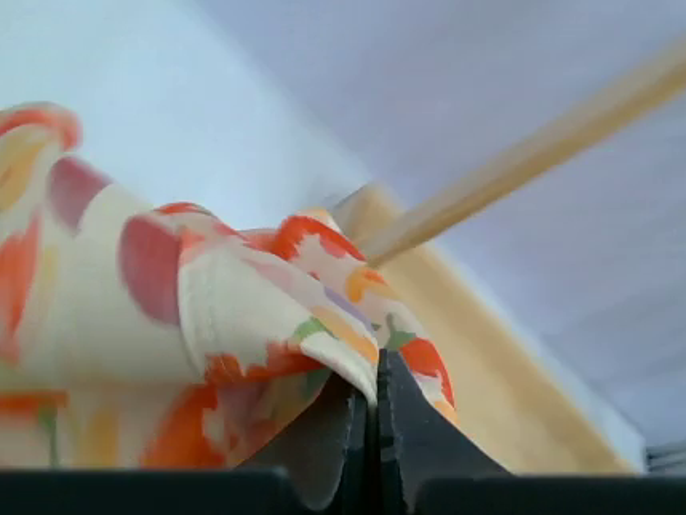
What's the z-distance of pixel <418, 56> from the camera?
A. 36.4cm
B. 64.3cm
B
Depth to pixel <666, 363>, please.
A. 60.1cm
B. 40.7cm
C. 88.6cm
C
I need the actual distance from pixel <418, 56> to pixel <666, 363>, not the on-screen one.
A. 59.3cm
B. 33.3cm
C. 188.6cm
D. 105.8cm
A
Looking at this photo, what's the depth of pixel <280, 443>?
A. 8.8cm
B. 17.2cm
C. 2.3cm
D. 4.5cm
A
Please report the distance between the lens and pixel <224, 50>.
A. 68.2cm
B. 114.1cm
A
